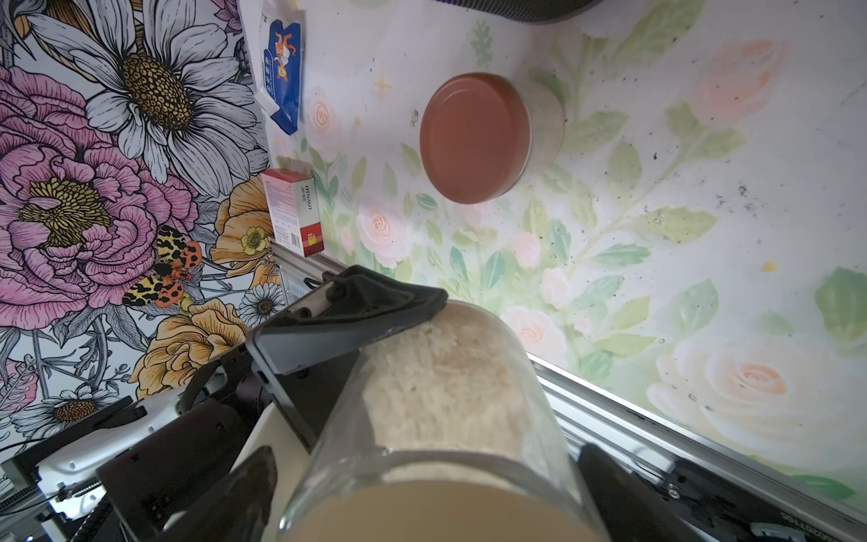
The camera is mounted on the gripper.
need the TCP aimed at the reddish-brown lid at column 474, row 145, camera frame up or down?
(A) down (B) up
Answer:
B
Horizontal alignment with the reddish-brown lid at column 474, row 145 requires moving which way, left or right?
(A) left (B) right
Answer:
B
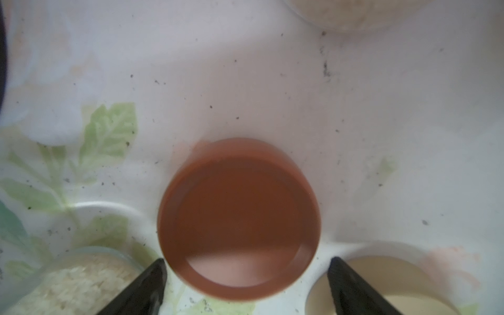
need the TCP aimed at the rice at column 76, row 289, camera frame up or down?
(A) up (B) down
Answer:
B
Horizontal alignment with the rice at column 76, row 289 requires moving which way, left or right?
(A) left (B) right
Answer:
A
